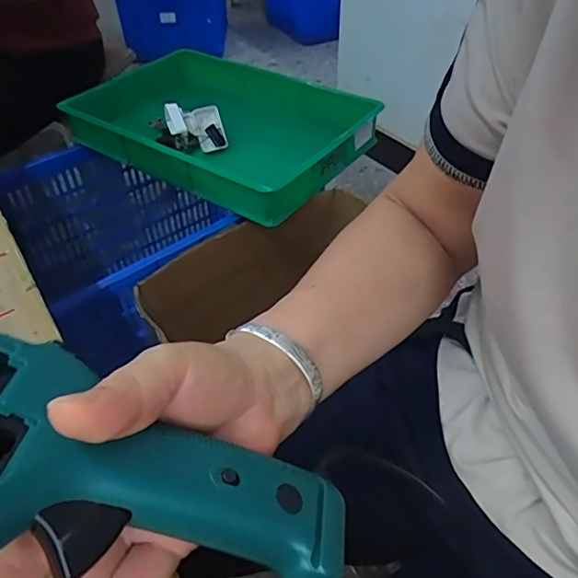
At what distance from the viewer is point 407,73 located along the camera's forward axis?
5.927ft

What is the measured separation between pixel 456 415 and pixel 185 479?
0.218 metres

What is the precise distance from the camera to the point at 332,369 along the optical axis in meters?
0.288

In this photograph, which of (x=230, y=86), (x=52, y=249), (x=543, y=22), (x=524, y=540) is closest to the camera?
(x=543, y=22)

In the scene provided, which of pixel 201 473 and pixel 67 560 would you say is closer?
pixel 67 560

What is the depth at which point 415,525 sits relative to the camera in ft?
1.245

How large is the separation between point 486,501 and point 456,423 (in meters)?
0.049

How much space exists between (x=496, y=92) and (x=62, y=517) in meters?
0.258

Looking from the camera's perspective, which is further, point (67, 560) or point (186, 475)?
point (186, 475)

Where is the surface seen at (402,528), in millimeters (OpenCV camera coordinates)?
(81, 171, 381)

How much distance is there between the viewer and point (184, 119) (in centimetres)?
118.1

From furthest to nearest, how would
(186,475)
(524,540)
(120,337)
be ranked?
(120,337) > (524,540) > (186,475)

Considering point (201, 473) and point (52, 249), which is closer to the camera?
point (201, 473)

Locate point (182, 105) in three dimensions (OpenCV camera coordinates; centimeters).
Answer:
(-23.9, -41.3, 120.3)

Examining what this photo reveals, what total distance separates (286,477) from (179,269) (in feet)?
2.515

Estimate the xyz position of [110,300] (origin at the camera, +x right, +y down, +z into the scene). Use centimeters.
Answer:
(-30.5, 2.0, 91.5)

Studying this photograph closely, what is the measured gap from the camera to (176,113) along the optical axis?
3.912 feet

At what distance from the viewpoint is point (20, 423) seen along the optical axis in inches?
6.93

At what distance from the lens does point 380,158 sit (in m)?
1.556

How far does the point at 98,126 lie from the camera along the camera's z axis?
1.174m

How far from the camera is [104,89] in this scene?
3.989 feet

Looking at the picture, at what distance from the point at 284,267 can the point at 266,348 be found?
845 millimetres

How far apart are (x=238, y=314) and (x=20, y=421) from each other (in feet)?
2.936
